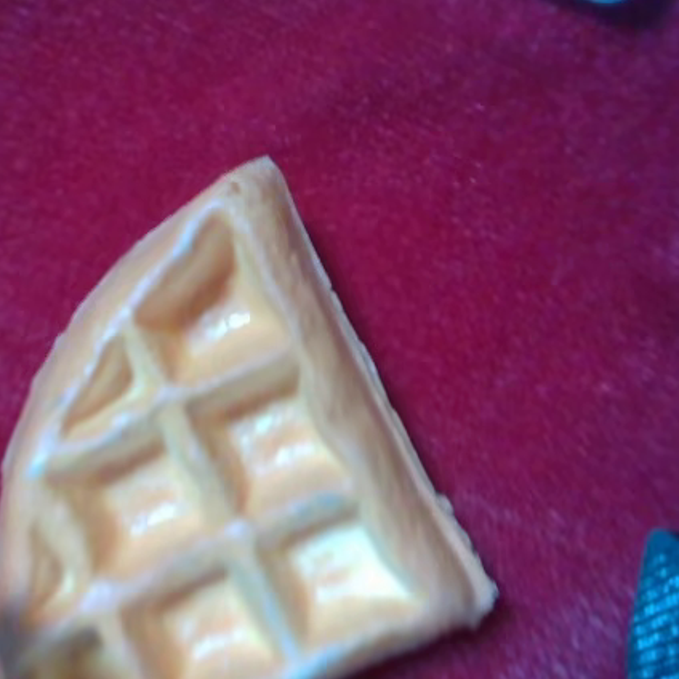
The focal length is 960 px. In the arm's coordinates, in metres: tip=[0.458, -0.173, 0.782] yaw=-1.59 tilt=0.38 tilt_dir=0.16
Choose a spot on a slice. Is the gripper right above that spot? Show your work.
Slice: pixel (215, 478)
Going straight down, the gripper lands at: (264, 561)
Gap right in the image ~ -0.007 m
Gap up in the image ~ 0.013 m
Image right, in the arm's axes = (cos(yaw), sin(yaw)) = (cos(-1.59), sin(-1.59)) = (-0.019, -1.000)
Image up, in the arm's axes = (-sin(yaw), cos(yaw)) = (1.000, -0.019)
Move = gap right * image right + gap up * image up = -0.007 * (-0.019, -1.000) + 0.013 * (1.000, -0.019) = (0.013, 0.007) m
Target = tip + move = (0.458, -0.173) + (0.013, 0.007) = (0.471, -0.166) m
Distance to move = sqrt(0.013**2 + 0.007**2) = 0.015 m
Lined up (within 0.02 m)? 0.015 < 0.02, so yes
